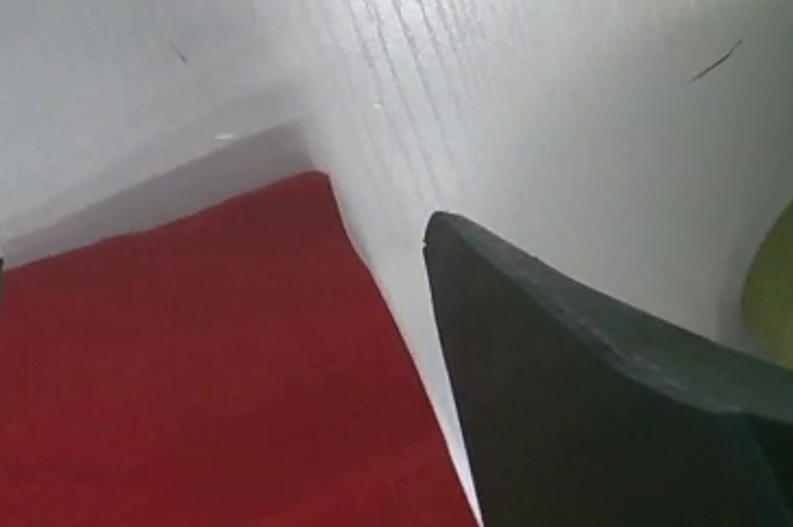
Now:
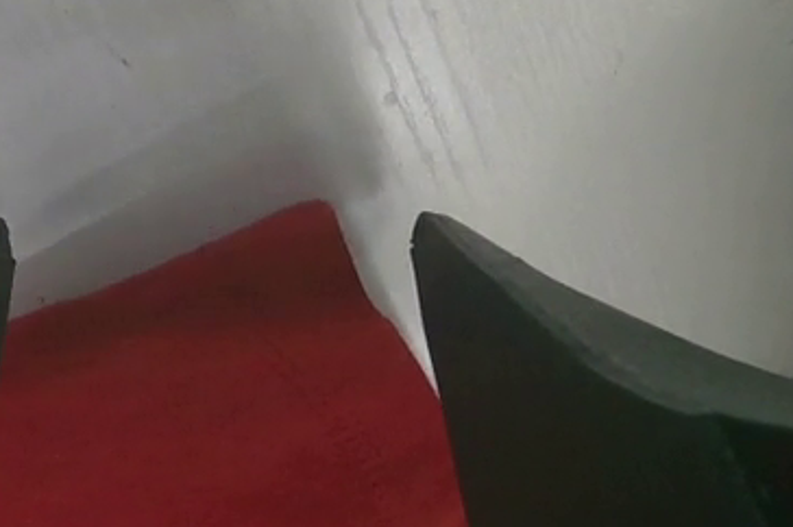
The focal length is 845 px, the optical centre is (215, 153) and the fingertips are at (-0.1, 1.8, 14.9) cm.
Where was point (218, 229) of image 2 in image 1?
[239, 188]
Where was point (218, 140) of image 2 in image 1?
[246, 120]
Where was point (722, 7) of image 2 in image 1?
[633, 50]
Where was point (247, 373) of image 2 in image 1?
[254, 306]
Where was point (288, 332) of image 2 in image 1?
[289, 274]
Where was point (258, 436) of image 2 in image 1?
[260, 362]
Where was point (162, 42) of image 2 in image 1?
[211, 45]
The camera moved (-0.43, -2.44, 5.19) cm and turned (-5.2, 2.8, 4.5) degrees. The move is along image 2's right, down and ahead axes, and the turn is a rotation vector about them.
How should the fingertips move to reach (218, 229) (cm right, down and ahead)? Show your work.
Match in image 1: (239, 188)
Lens distortion: small
With the camera's turn undone = (239, 188) rotated by (5.2, -2.8, -4.5) degrees = (197, 111)
Shift in y = 111 - 229 = -118 px
Pixels from centre = 111 - 153 = -42 px
Depth = (focal length · move down - pixels from centre · move ahead) / shift = (845 · (-2.44) - (-42) · 5.19) / (-118) = (-2061.8 - (-217.98)) / (-118) = -1843.82 / (-118) = 15.6 cm
Right of the camera = (x - centre x) · depth / focal length = (218 - 215) · 15.6 / 845 = 0.1 cm
Down from the camera = (y - centre y) · depth / focal length = (229 - 153) · 15.6 / 845 = 1.4 cm
From the fingertips = (right, down, depth) - fingertips = (0.1, 1.4, 15.6) - (-0.1, 1.8, 14.9) = (0.2, -0.4, 0.7) cm
Between the fingers? maybe
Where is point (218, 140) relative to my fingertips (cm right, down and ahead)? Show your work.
Match in image 1: (246, 120)
Lens distortion: small
With the camera's turn undone = (246, 120) rotated by (5.2, -2.8, -4.5) degrees = (199, 42)
Shift in y = 42 - 140 = -98 px
Pixels from centre = 42 - 153 = -111 px
Depth = (focal length · move down - pixels from centre · move ahead) / shift = (845 · (-2.44) - (-111) · 5.19) / (-98) = (-2061.8 - (-576.09)) / (-98) = -1485.71 / (-98) = 15.2 cm
Right of the camera = (x - centre x) · depth / focal length = (218 - 215) · 15.2 / 845 = 0.1 cm
Down from the camera = (y - centre y) · depth / focal length = (140 - 153) · 15.2 / 845 = -0.2 cm
From the fingertips = (right, down, depth) - fingertips = (0.1, -0.2, 15.2) - (-0.1, 1.8, 14.9) = (0.2, -2.0, 0.3) cm
Between the fingers? no
